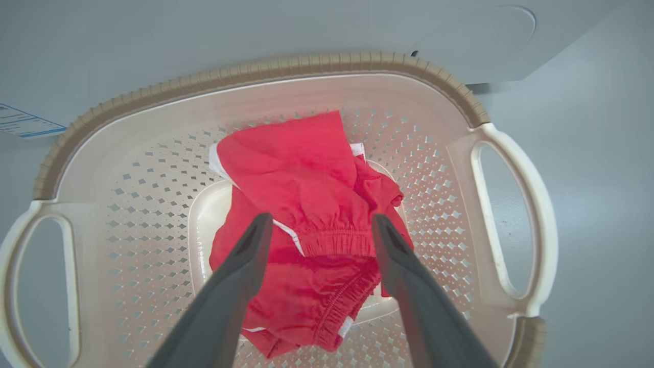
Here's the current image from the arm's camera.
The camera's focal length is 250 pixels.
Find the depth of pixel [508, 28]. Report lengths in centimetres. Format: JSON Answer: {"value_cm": 19.4}
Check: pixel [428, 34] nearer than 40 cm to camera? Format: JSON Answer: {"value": true}
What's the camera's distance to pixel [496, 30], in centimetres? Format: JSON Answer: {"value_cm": 19.6}
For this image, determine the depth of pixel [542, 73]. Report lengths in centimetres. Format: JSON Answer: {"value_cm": 35.7}
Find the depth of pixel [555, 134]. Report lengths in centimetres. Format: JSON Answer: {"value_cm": 34.2}
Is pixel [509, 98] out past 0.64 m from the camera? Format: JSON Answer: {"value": false}
